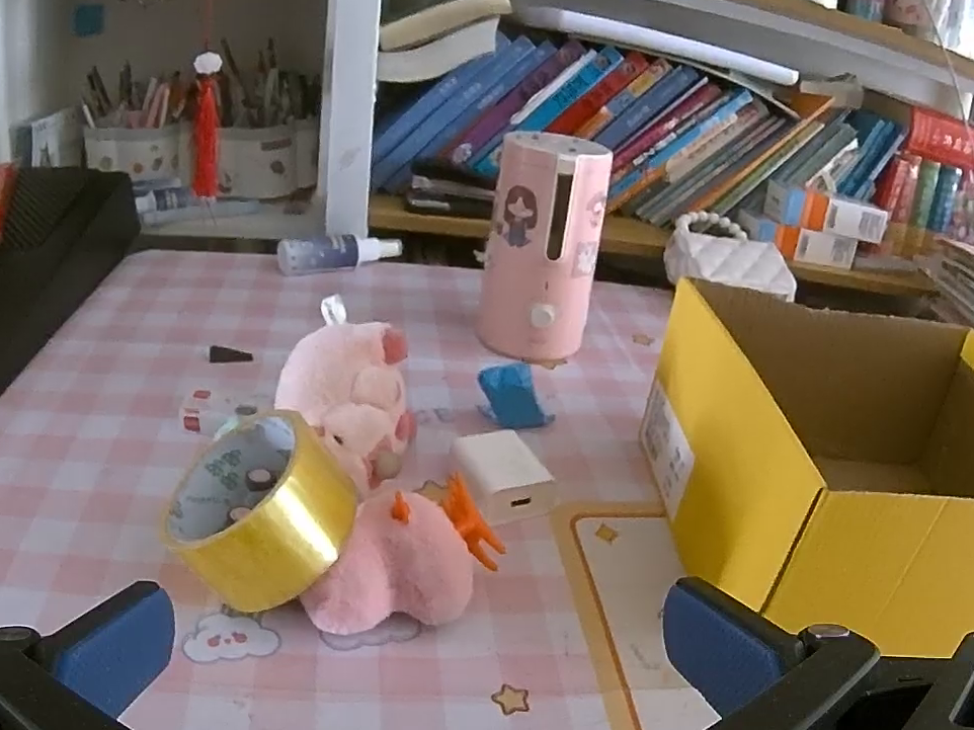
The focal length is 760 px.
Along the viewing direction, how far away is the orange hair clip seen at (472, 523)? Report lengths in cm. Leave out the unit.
34.8
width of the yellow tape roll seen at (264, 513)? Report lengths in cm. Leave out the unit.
7.8
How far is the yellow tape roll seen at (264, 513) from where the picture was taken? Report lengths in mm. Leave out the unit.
293
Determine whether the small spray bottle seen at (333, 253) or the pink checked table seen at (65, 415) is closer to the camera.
pink checked table
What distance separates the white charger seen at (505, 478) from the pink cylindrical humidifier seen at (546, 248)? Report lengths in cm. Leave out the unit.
20.2
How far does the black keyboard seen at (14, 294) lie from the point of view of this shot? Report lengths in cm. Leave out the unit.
53.5
